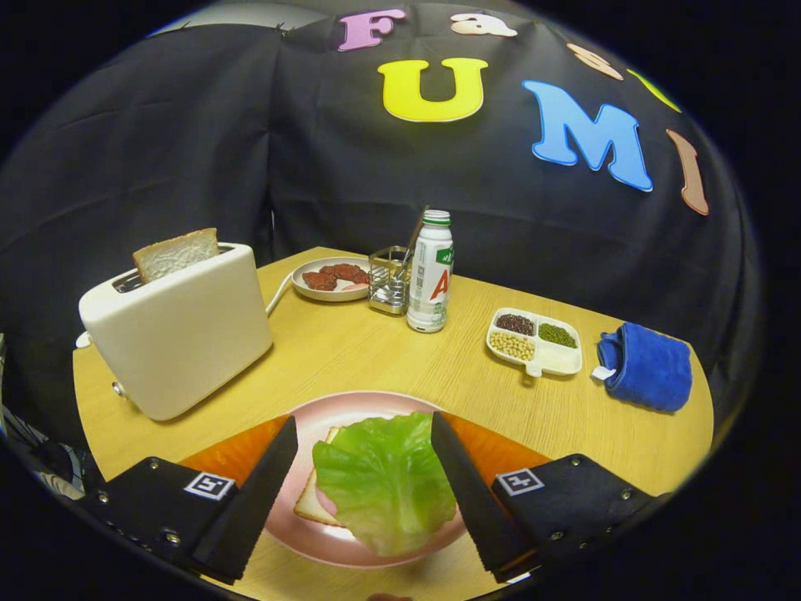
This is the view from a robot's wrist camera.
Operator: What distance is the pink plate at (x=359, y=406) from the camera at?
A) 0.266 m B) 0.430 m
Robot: A
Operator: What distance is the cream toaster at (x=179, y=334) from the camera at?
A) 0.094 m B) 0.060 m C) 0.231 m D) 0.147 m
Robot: C
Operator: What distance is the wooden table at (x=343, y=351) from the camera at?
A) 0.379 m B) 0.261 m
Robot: A
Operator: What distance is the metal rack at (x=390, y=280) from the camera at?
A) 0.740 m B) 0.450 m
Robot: B
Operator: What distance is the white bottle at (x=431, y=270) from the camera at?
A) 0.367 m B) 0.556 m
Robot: A
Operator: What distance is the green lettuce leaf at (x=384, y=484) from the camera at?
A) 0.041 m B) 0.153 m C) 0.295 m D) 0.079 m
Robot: B
